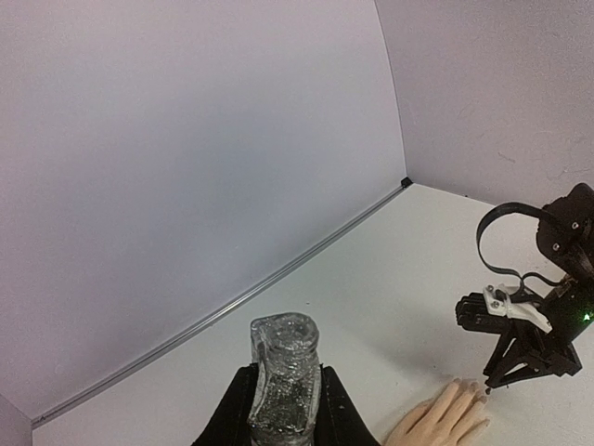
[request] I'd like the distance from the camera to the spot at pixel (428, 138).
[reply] 75.1 centimetres.
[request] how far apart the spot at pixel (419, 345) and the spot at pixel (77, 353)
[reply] 60.3 centimetres.
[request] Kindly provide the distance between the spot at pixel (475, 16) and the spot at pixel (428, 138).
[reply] 34.2 centimetres.
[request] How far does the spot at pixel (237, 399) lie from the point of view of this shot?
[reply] 7.1 centimetres.
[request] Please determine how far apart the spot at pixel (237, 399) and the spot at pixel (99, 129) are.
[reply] 48.4 centimetres.
